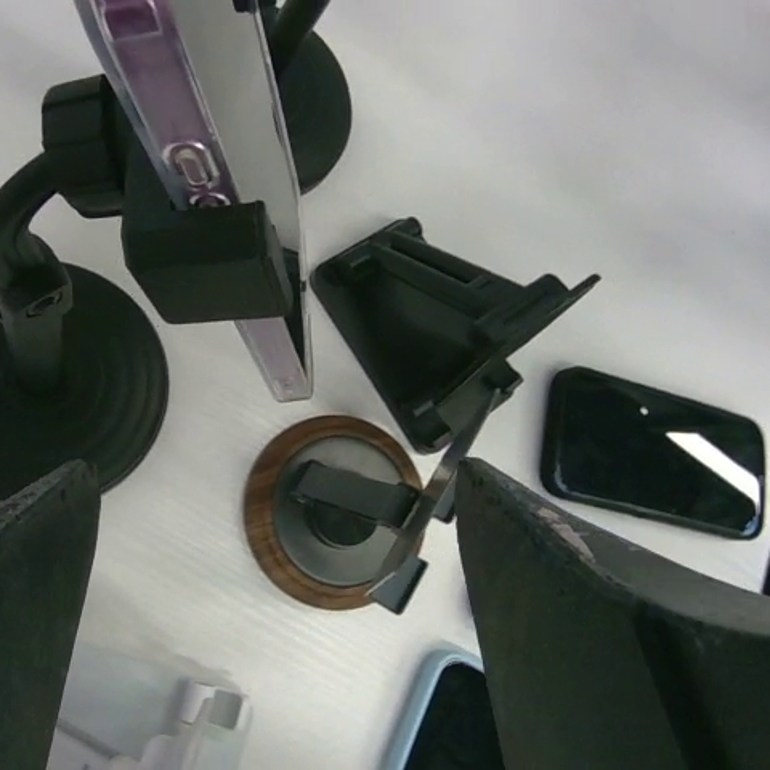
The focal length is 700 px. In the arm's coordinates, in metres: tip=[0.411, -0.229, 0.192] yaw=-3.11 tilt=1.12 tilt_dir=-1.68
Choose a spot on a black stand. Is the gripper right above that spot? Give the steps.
Black stand: at (430, 364)
Where the gripper would land: (174, 510)
Offset right in the image ≈ 0.130 m
Offset up in the image ≈ 0.075 m
Image right, in the arm's axes = (cos(yaw), sin(yaw)) = (cos(-3.11), sin(-3.11)) = (-1.000, -0.032)
Image up, in the arm's axes = (-sin(yaw), cos(yaw)) = (0.032, -1.000)
Move = offset right × image right + offset up × image up = 0.130 × (-1.000, -0.032) + 0.075 × (0.032, -1.000) = (-0.128, -0.079) m
Target = tip + move = (0.411, -0.229) + (-0.128, -0.079) = (0.283, -0.308) m
Length of the move = √((-0.128)² + (-0.079)²) = 0.150 m
Lined up (within 0.02 m)? 0.150 ≥ 0.02, so no
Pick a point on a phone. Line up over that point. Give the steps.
Phone: at (653, 456)
Where the gripper would land: (174, 510)
Offset right in the image ≈ 0.269 m
Offset up in the image ≈ 0.031 m
Image right, in the arm's axes = (cos(yaw), sin(yaw)) = (cos(-3.11), sin(-3.11)) = (-1.000, -0.032)
Image up, in the arm's axes = (-sin(yaw), cos(yaw)) = (0.032, -1.000)
Move = offset right × image right + offset up × image up = 0.269 × (-1.000, -0.032) + 0.031 × (0.032, -1.000) = (-0.268, -0.040) m
Target = tip + move = (0.411, -0.229) + (-0.268, -0.040) = (0.143, -0.269) m
Length of the move = √((-0.268)² + (-0.040)²) = 0.271 m
Already lined up (within 0.02 m)? 0.271 ≥ 0.02, so no
